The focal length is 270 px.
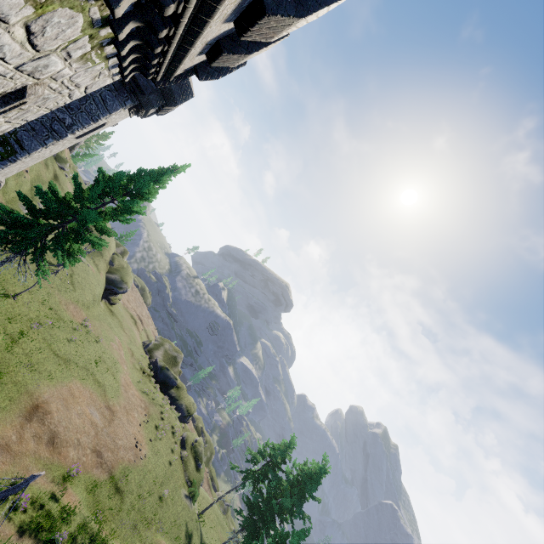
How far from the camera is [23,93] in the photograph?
4785 mm

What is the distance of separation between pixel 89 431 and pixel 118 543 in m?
7.25

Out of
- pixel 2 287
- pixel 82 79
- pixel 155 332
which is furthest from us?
pixel 155 332

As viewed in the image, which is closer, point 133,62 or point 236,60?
point 133,62

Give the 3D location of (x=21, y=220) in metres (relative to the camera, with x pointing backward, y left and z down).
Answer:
(-13.34, 12.27, -2.52)

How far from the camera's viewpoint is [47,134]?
15211 mm

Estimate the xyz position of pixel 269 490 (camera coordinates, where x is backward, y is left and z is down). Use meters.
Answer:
(-26.45, 0.29, 21.20)

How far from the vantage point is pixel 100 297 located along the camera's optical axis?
139 ft

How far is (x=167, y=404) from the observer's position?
36500 mm

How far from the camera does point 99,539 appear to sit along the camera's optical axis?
49.9 feet

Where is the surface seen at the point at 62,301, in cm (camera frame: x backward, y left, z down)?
(-2848, 2194, 307)

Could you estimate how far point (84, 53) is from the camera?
4.62m

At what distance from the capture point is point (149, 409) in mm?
32062

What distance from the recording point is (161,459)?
26891 mm

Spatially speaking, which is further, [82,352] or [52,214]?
[82,352]

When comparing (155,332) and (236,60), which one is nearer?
(236,60)

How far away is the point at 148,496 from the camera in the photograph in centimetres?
2222

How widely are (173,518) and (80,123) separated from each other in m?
30.9

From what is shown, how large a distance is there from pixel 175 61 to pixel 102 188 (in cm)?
1057

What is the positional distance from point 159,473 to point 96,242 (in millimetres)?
22537

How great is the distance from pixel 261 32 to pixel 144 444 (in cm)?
3220

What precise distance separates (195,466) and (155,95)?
1404 inches

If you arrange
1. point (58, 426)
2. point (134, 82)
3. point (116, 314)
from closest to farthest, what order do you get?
point (134, 82)
point (58, 426)
point (116, 314)
